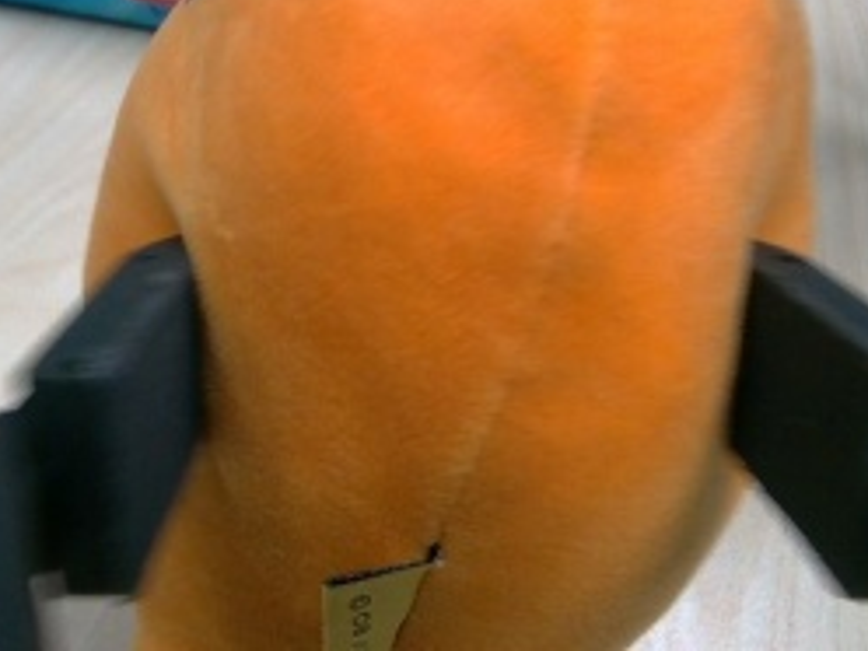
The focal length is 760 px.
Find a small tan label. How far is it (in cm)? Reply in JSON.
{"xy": [365, 596], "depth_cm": 8.0}
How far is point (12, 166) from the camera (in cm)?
22.6
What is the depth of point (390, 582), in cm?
7.9
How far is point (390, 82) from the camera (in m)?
0.07
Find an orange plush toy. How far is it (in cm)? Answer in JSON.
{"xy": [463, 134], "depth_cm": 7.2}
